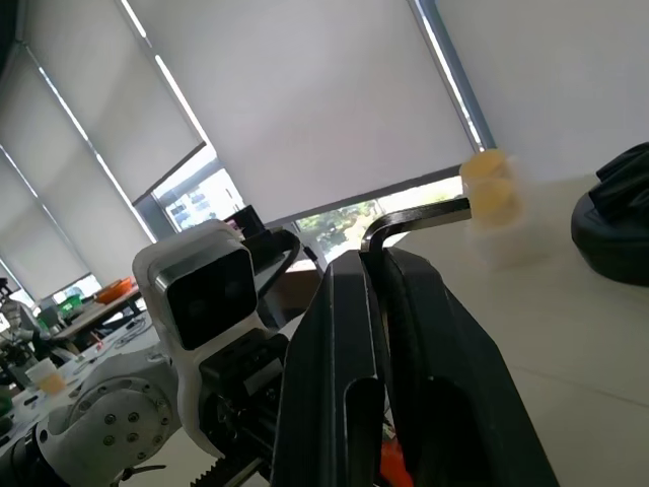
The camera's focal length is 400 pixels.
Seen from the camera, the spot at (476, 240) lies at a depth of 52cm.
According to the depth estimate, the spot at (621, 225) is 39cm from the camera.
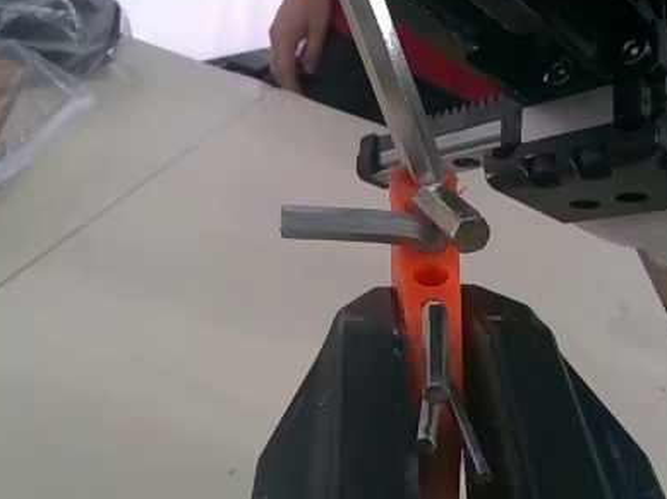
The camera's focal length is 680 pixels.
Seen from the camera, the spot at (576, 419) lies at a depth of 7cm.
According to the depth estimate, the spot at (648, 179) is 12cm from the camera.
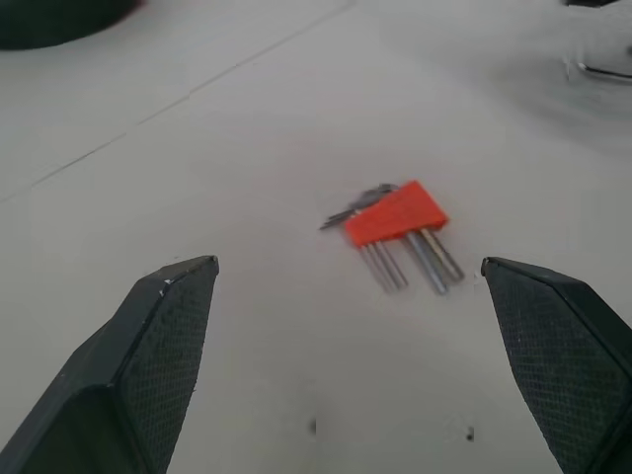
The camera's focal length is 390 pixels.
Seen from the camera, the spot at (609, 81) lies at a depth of 28cm.
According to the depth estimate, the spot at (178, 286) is 7cm from the camera.
